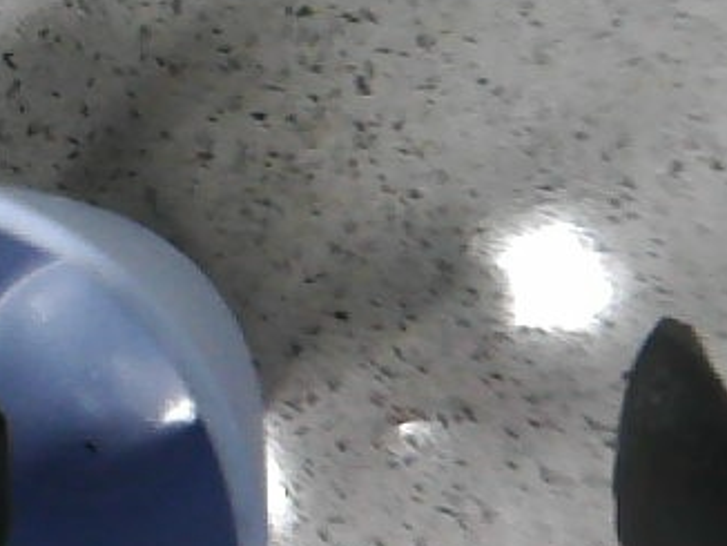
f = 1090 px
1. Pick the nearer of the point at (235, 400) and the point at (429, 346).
The point at (235, 400).
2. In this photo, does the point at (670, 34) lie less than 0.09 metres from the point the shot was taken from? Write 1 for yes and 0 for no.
0
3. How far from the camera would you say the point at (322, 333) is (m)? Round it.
0.21 metres.
